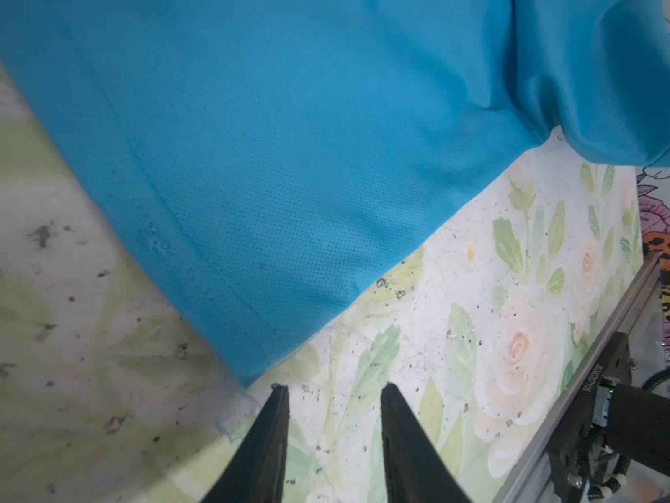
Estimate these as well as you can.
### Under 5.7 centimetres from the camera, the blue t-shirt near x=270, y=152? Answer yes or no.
No.

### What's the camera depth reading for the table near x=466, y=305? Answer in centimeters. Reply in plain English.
Its depth is about 18.7 centimetres.

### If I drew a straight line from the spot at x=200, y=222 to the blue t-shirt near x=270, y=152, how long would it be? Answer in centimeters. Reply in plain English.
It comes to 3.7 centimetres.

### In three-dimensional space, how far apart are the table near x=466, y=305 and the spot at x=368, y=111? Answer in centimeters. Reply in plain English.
They're about 13.1 centimetres apart.

